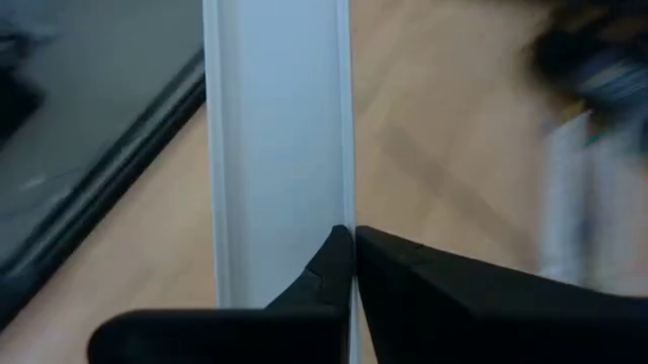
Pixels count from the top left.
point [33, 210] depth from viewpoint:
14 in
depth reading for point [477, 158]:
15 in
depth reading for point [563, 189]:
14 in
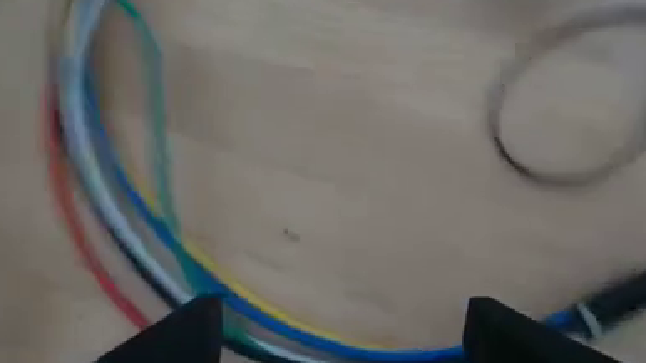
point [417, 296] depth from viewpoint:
9 in
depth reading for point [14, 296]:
10 in
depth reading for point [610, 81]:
9 in
